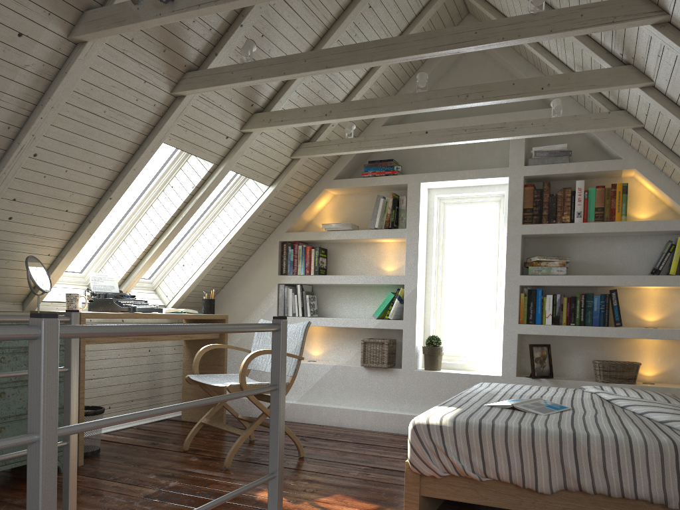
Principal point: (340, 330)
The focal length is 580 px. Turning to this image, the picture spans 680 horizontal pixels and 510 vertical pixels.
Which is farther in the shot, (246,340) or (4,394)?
(246,340)

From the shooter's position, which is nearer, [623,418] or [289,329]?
[623,418]

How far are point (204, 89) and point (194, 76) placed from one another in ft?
0.25

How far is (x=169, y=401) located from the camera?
449cm

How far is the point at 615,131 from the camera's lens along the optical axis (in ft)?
11.7

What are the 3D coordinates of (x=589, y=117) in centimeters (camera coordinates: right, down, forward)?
(136, -116, 317)

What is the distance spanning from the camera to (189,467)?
3.08m

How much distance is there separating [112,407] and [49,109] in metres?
2.15

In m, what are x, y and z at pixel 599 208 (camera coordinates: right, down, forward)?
(1.64, -0.77, 3.68)

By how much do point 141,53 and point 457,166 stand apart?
2384mm

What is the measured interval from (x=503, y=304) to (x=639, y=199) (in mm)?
1076

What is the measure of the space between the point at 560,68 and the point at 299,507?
275 cm

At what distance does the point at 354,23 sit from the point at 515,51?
3.95ft

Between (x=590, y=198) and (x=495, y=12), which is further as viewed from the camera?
(x=590, y=198)

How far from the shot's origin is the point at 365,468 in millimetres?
3181

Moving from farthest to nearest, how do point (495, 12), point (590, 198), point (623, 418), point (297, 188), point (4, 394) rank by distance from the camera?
point (297, 188)
point (590, 198)
point (495, 12)
point (4, 394)
point (623, 418)

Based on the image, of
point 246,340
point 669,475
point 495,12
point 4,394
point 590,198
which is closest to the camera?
point 669,475

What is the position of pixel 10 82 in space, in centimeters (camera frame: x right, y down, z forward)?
(-127, -96, 226)

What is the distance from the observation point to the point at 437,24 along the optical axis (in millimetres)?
3823

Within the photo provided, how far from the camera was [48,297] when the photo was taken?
137 inches

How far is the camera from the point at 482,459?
211cm

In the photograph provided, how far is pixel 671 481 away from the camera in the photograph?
1.87m

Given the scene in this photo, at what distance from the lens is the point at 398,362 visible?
4405 mm
